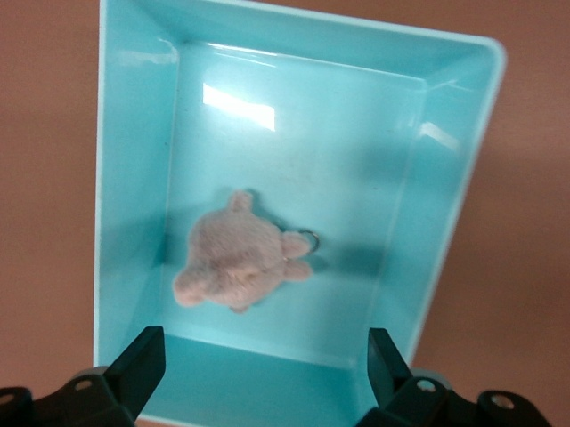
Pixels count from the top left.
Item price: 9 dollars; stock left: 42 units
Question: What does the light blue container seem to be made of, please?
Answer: Smooth, shiny plastic

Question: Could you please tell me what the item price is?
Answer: 9 dollars

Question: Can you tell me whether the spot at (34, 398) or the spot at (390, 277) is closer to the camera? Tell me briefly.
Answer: The spot at (390, 277).

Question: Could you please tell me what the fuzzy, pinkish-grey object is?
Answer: It is a small plush toy.

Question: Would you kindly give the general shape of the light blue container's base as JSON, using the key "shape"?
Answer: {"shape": "rectangular"}

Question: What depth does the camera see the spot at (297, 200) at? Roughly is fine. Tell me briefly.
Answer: It's 33 cm away.

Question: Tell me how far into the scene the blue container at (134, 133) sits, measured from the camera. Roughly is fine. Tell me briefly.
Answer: Roughly 26 cm from the viewpoint.

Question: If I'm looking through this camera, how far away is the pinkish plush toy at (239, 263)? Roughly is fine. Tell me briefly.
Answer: Maybe 28 cm.

